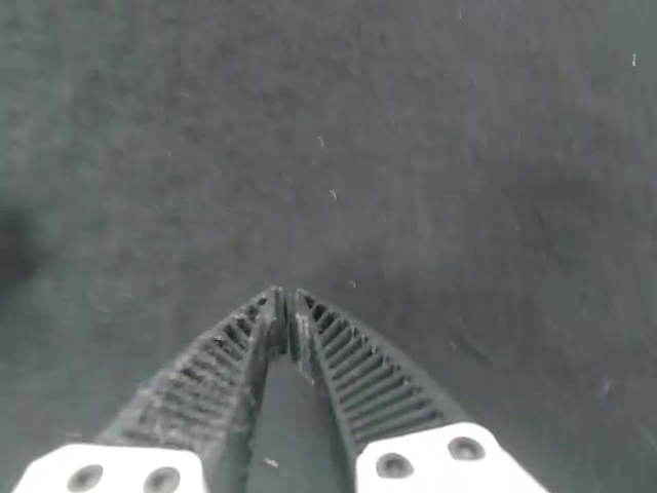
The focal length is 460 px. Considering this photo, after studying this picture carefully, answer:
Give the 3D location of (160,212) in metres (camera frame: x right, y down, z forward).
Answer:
(-0.069, -0.014, 0.181)

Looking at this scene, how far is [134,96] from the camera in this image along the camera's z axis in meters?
0.191

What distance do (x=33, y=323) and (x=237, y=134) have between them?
0.341ft

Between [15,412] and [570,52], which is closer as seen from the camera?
[15,412]

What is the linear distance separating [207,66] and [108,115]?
4.5 cm

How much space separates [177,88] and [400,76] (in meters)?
0.097

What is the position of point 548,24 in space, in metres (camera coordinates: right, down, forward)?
(0.102, -0.107, 0.224)

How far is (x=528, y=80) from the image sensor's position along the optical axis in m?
0.215

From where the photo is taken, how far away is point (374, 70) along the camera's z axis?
20.7cm

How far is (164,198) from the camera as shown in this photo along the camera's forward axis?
0.183m

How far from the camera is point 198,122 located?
191 mm

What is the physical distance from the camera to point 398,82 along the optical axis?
20.7 cm

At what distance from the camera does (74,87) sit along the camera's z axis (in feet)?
0.618

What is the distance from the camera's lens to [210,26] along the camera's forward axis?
202 millimetres

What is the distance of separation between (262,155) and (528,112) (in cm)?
12.2

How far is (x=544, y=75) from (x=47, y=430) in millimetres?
250

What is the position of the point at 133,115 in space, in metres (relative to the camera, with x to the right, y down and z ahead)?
(-0.082, -0.053, 0.189)

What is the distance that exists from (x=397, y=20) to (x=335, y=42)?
3.2 cm

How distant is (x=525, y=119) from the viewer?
0.691ft
